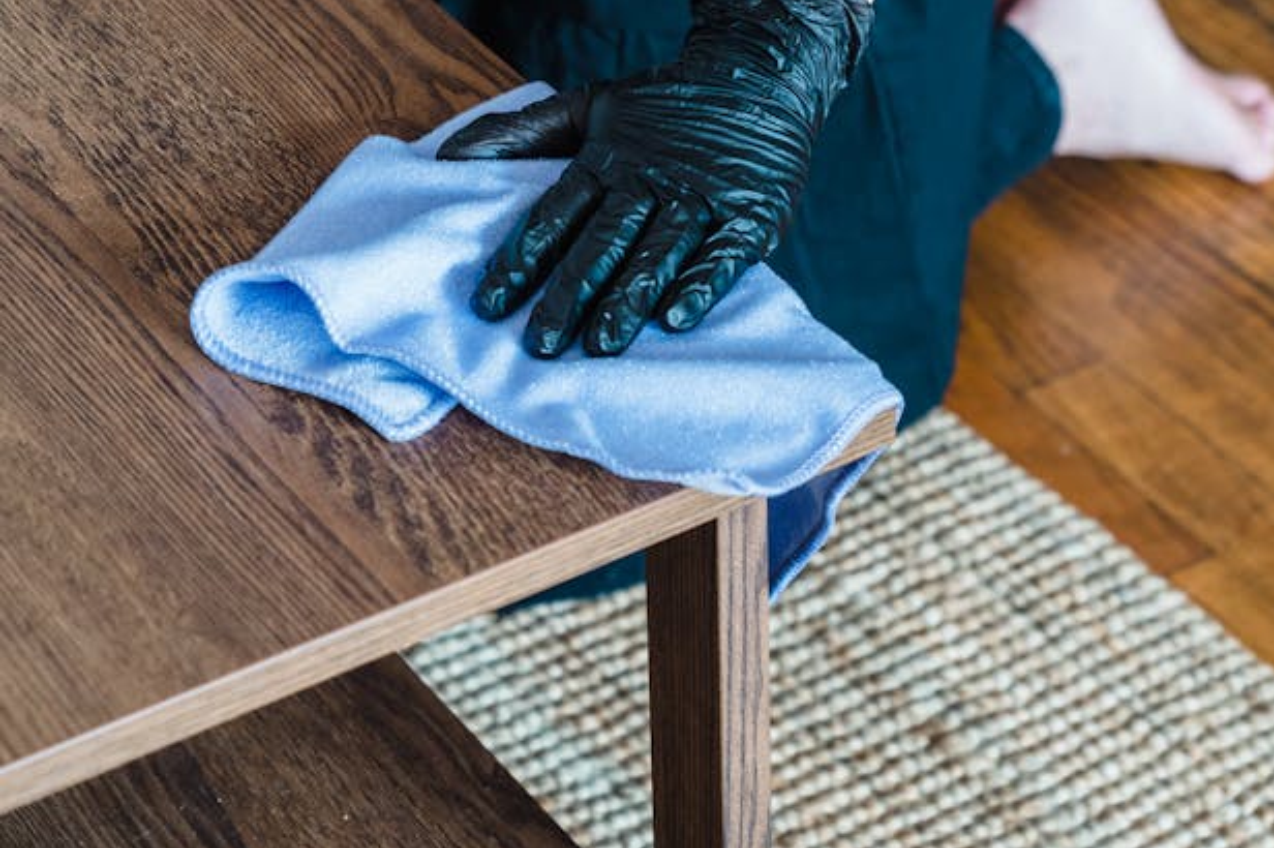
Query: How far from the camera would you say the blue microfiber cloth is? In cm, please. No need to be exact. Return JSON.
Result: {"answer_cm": 178}
